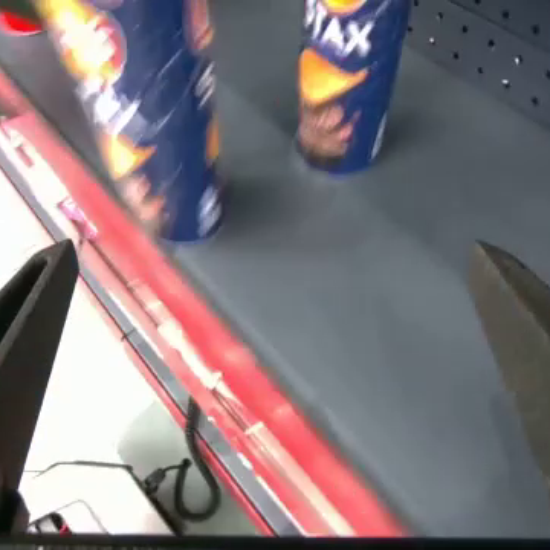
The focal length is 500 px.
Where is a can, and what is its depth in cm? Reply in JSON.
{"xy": [355, 32], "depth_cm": 26.9}
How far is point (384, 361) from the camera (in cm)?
29.9
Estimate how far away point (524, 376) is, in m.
0.101
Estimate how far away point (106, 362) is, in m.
1.263
